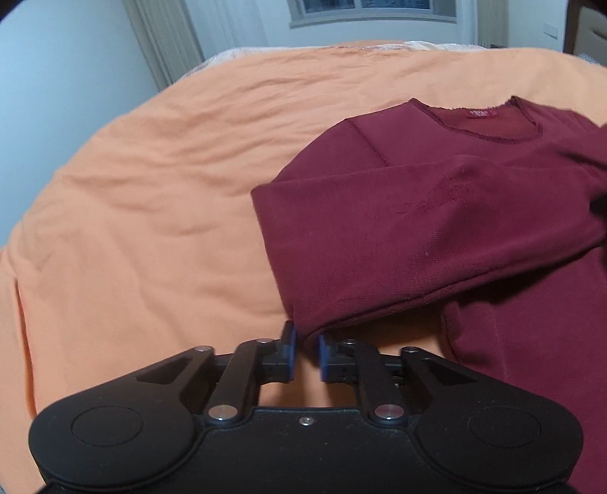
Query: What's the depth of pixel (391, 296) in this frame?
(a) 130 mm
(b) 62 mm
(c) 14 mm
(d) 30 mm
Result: a
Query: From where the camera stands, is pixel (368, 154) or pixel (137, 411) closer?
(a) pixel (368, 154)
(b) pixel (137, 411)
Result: b
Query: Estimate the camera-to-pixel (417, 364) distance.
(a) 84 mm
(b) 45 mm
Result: a
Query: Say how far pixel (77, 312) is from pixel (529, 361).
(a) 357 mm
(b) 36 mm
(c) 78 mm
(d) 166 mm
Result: a
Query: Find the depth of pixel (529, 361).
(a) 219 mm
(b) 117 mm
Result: b
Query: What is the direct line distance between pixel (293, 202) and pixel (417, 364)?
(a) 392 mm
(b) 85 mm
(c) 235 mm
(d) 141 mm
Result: d
